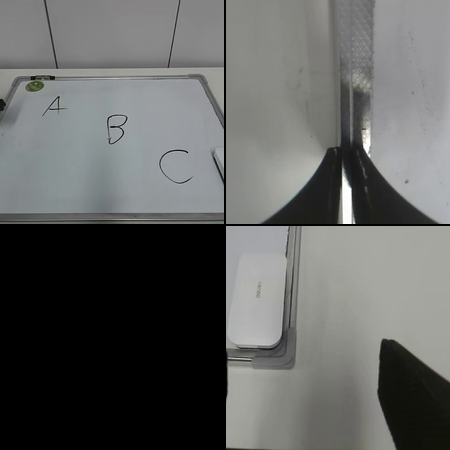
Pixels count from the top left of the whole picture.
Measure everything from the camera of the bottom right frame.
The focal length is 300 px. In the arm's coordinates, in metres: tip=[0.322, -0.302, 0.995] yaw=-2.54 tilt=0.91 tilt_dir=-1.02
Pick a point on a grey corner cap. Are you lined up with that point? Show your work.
Grey corner cap: at (276, 359)
Going straight down, the gripper lands at: (286, 420)
Gap right in the image ≈ -0.011 m
Gap up in the image ≈ 0.061 m
Image right, in the arm's axes = (cos(yaw), sin(yaw)) = (cos(-2.54), sin(-2.54)) = (-0.824, -0.566)
Image up, in the arm's axes = (-sin(yaw), cos(yaw)) = (0.566, -0.824)
Move = gap right * image right + gap up * image up = -0.011 * (-0.824, -0.566) + 0.061 * (0.566, -0.824) = (0.044, -0.044) m
Goal = tip + move = (0.322, -0.302) + (0.044, -0.044) = (0.366, -0.346) m
Length of the move = sqrt(0.044^2 + (-0.044)^2) = 0.062 m
Lined up (within 0.02 m)? 0.062 >= 0.02, so no
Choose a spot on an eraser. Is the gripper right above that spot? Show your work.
Eraser: at (257, 300)
Going straight down, the gripper lands at: (286, 420)
Gap right in the image ≈ -0.036 m
Gap up in the image ≈ 0.130 m
Image right, in the arm's axes = (cos(yaw), sin(yaw)) = (cos(-2.54), sin(-2.54)) = (-0.824, -0.566)
Image up, in the arm's axes = (-sin(yaw), cos(yaw)) = (0.566, -0.824)
Move = gap right * image right + gap up * image up = -0.036 * (-0.824, -0.566) + 0.130 * (0.566, -0.824) = (0.103, -0.087) m
Goal = tip + move = (0.322, -0.302) + (0.103, -0.087) = (0.425, -0.389) m
Length of the move = sqrt(0.103^2 + (-0.087)^2) = 0.135 m
Lined up (within 0.02 m)? 0.135 >= 0.02, so no
